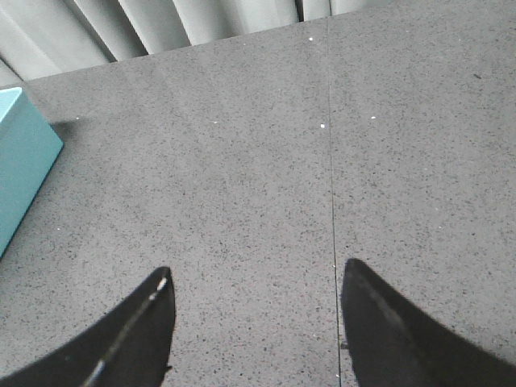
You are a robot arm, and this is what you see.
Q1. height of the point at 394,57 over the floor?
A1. 0 mm

